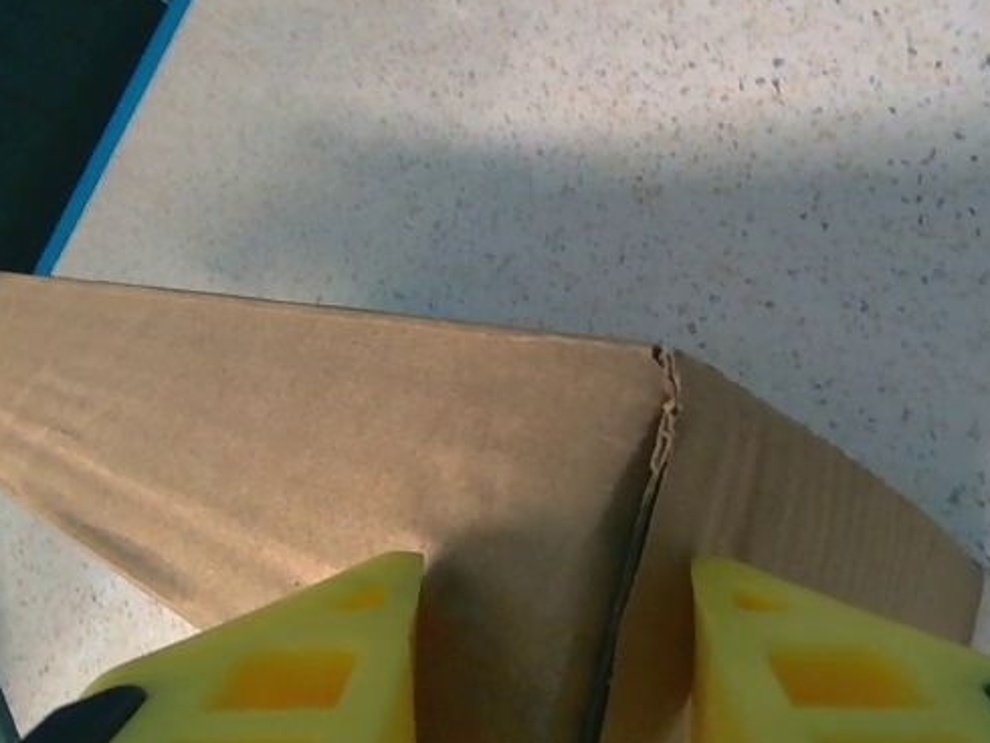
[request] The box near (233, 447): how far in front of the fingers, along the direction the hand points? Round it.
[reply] 0.04 meters
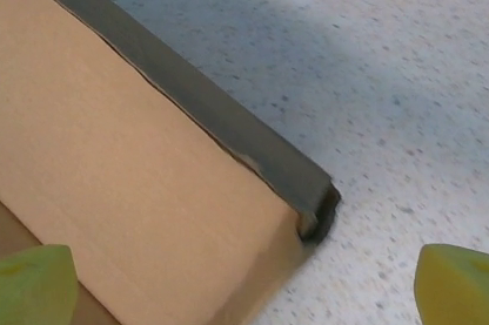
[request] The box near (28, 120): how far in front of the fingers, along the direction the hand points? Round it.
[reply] 0.17 meters
